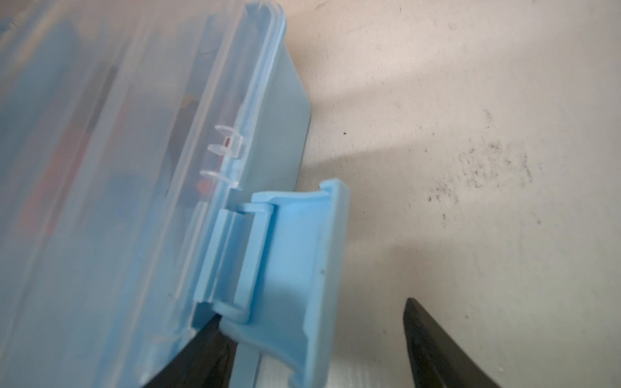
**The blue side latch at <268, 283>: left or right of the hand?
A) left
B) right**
A

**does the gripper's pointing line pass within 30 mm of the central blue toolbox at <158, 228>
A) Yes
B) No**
B

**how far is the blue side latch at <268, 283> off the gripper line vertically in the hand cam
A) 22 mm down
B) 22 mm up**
B

